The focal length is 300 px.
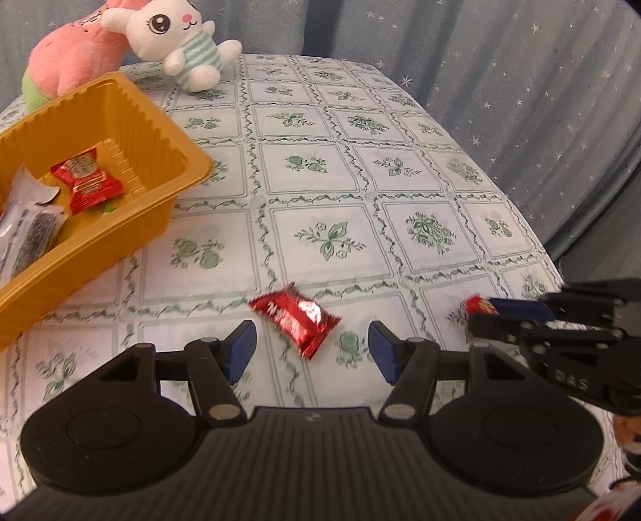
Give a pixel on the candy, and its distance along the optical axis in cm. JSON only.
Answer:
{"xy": [476, 305], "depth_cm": 18.6}

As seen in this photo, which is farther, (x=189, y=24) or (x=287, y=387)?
(x=189, y=24)

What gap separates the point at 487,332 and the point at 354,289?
9.9 cm

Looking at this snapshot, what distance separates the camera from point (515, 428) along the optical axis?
4.6cm

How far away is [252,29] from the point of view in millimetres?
455

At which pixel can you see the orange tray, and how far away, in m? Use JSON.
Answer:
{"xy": [132, 120], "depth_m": 0.201}

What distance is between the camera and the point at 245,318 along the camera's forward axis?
7.14 inches

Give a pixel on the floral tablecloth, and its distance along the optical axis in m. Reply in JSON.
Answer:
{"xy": [360, 192], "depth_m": 0.267}

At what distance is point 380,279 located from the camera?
21.8 cm

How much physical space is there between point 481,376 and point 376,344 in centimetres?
5.6

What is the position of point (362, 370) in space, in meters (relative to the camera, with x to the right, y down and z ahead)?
(0.031, 0.073, 0.174)

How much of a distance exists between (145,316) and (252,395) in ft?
0.276

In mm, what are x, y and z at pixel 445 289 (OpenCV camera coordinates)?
(107, 29, 223)

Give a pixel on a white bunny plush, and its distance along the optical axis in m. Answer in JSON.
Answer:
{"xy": [176, 38], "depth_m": 0.265}

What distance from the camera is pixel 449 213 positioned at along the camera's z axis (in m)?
0.278

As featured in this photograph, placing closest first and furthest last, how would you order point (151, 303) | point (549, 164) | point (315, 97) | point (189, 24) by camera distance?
point (151, 303)
point (189, 24)
point (315, 97)
point (549, 164)

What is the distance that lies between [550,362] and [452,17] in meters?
0.725

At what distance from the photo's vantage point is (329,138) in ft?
1.022

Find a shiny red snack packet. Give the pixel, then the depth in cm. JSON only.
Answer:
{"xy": [295, 317], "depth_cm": 17.4}

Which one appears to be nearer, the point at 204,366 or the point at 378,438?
the point at 378,438

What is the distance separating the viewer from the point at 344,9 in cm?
47.5

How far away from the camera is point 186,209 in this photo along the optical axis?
220mm

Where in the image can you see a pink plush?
(76, 52)
